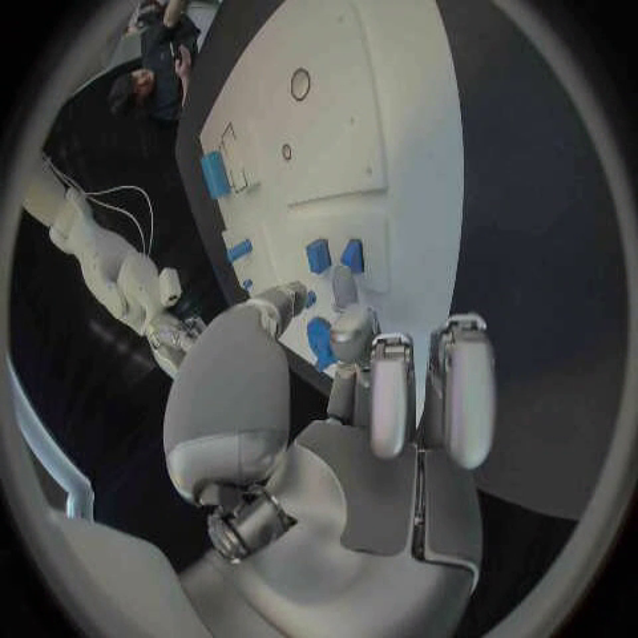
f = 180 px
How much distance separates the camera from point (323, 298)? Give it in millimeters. Maybe 218 millimeters.
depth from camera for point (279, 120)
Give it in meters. 0.127 meters or so.
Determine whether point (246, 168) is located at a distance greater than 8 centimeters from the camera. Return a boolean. true
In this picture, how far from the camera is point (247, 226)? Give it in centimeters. Roughly 25.8 centimeters.
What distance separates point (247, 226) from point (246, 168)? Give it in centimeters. 8.4 centimeters or so.
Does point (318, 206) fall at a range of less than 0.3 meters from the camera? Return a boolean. true
